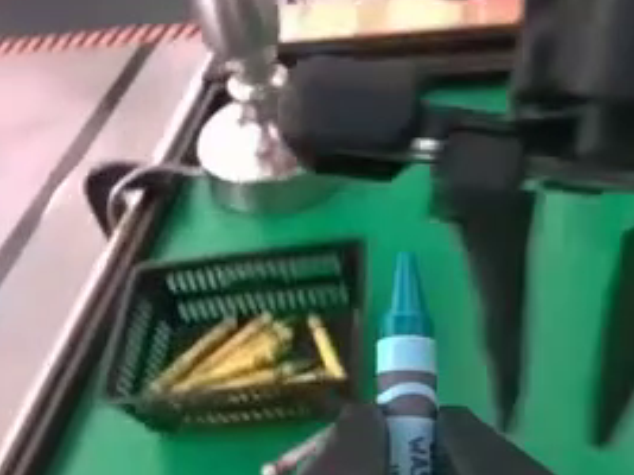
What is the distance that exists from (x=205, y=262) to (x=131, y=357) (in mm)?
76

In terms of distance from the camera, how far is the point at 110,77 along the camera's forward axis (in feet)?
8.631

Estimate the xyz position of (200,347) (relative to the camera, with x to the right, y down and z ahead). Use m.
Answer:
(-0.074, 0.071, 0.492)

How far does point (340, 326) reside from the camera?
0.493m

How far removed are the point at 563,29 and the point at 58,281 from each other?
73.54 inches

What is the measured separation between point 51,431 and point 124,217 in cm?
20.0

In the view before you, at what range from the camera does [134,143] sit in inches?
90.79

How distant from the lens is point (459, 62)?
678 mm

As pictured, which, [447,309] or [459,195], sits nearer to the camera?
[459,195]

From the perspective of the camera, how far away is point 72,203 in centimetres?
216.5

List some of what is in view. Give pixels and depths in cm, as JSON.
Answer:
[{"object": "blue crayon", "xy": [404, 407], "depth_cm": 10.2}]

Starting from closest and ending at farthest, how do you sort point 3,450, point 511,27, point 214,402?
point 214,402 → point 3,450 → point 511,27

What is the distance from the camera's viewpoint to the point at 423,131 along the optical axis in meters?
0.223

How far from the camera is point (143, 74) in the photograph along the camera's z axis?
102.16 inches

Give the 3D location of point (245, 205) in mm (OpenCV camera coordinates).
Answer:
(-55, -24, 605)

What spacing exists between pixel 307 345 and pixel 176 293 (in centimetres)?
9.7

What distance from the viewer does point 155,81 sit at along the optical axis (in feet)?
8.337

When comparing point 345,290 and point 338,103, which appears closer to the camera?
point 338,103
